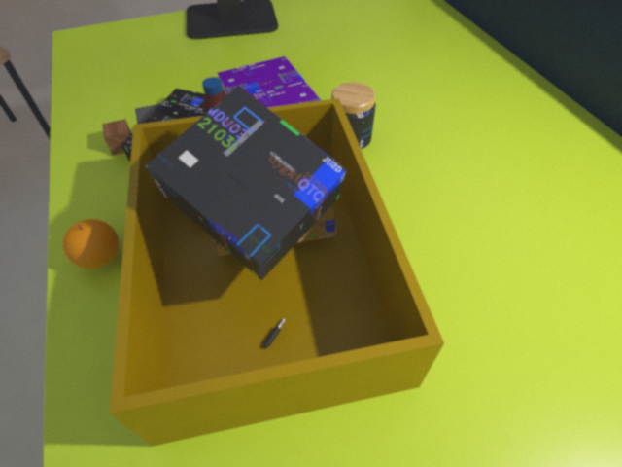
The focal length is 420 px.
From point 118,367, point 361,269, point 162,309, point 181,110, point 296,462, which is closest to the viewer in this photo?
point 118,367

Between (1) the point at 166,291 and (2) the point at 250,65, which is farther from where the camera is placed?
(2) the point at 250,65

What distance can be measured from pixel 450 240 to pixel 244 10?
0.817 m

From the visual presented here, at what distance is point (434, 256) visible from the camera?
23.73 inches

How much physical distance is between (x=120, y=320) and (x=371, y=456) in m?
0.291

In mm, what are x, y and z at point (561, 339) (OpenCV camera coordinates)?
(309, 130, 524)

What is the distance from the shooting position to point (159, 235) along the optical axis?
599 mm

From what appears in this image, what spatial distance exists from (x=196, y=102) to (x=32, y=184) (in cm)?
139.2

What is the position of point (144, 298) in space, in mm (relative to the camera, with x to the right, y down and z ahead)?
(-186, 72, 473)

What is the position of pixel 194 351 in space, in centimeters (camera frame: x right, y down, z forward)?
(-14.0, 14.3, 51.3)

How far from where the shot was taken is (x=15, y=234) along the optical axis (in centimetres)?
161.1

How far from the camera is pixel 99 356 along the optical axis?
0.513 meters

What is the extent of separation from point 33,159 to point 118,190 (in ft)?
5.006

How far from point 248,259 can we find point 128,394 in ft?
0.550

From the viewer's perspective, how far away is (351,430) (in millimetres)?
459

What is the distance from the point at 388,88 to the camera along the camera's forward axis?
0.867 meters

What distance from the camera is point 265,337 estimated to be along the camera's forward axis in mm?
524

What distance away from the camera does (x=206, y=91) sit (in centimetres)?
66.2

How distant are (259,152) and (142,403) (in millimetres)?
274

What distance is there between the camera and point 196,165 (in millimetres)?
461

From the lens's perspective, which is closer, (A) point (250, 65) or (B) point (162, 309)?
(B) point (162, 309)

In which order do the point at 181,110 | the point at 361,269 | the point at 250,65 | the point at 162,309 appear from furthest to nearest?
the point at 250,65
the point at 181,110
the point at 361,269
the point at 162,309

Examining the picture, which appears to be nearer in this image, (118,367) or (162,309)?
(118,367)
